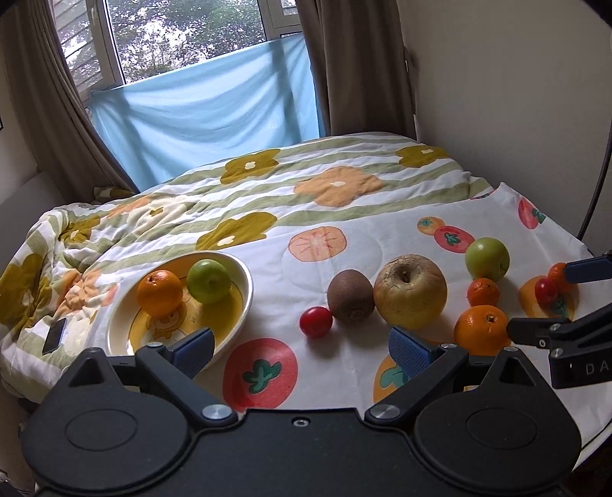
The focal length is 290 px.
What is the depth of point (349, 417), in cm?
6.1
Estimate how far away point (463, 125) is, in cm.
97.0
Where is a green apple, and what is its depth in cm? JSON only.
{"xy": [487, 257], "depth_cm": 26.4}
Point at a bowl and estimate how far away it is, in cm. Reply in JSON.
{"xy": [132, 327], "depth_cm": 32.3}
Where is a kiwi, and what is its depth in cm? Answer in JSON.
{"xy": [349, 290], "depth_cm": 27.8}
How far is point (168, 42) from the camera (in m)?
1.077
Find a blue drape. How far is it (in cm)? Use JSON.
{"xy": [245, 101], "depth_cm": 137.1}
